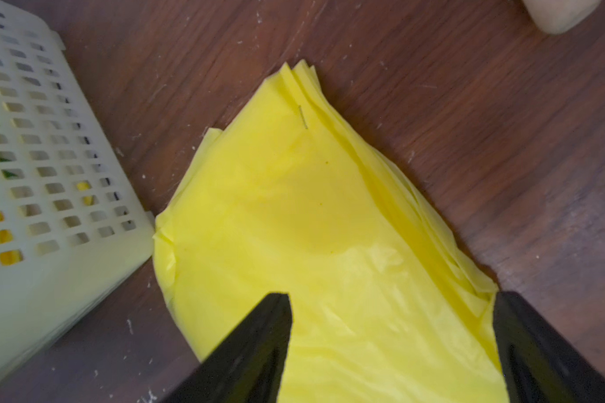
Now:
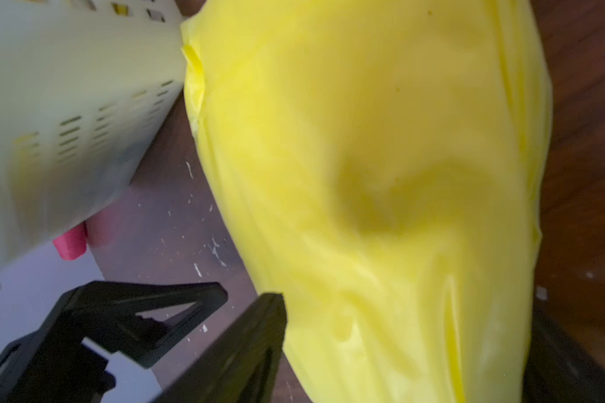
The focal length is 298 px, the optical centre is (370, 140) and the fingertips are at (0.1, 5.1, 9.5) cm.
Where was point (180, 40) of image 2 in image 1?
[154, 230]
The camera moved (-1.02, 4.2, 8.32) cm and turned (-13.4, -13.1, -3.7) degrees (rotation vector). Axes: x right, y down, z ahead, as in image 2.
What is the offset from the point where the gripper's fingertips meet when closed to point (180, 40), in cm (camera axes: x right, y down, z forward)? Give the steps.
Match in image 1: (154, 230)
Lens distortion: small, but non-square pixels can throw off triangulation
Estimated depth ~ 15.8 cm
Right of the camera ~ -10.1 cm
Down from the camera ~ -5.0 cm
From the fingertips = (right, down, depth) - fingertips = (-10.1, -5.0, 15.8) - (0.1, 5.1, 9.5) = (-10.2, -10.1, 6.3) cm
Between the fingers? no
